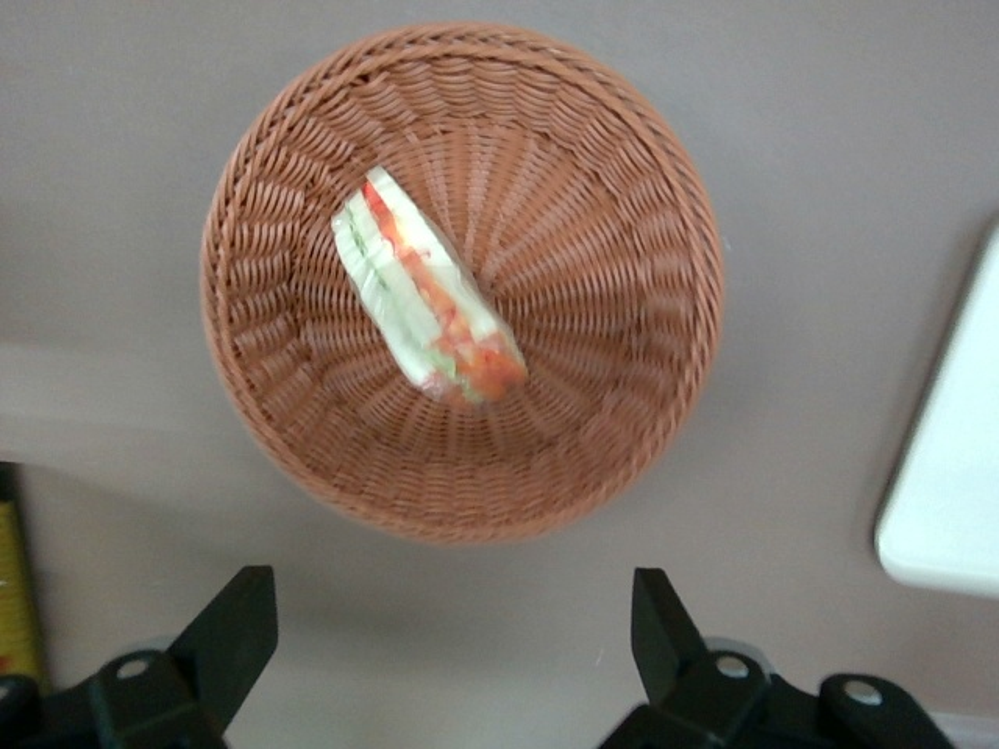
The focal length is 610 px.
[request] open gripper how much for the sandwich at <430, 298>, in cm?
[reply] 5.3 cm, roughly.
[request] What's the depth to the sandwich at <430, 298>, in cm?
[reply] The camera is 29.5 cm from the sandwich at <430, 298>.
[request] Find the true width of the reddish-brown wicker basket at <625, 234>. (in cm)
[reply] Around 28.7 cm, I'd say.
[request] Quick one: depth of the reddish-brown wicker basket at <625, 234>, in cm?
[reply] About 36.7 cm from the camera.
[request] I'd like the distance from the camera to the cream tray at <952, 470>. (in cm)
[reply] Estimated at 42.1 cm.
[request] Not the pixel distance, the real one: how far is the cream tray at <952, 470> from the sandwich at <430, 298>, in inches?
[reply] The distance is about 15.2 in.
